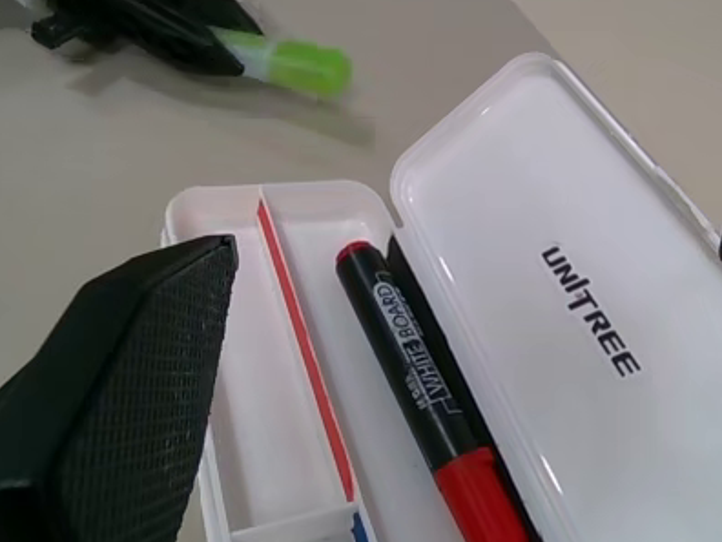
The range from the camera to the red marker at 425,407 is 23.8 cm.
The distance from the camera to pixel 44,41 is 35.2 cm.
Seen from the camera, pixel 321,203 lies at a depth of 31.4 cm.
In this image, the depth of pixel 549,320 is roughly 24.7 cm.
